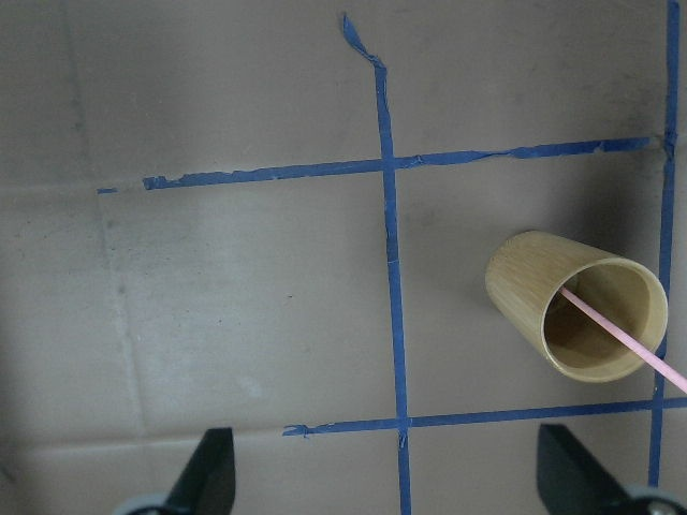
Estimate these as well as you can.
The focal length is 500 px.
the tan wooden cup measured length = 14.0 cm
the tan wooden cup aperture needed = 8.1 cm
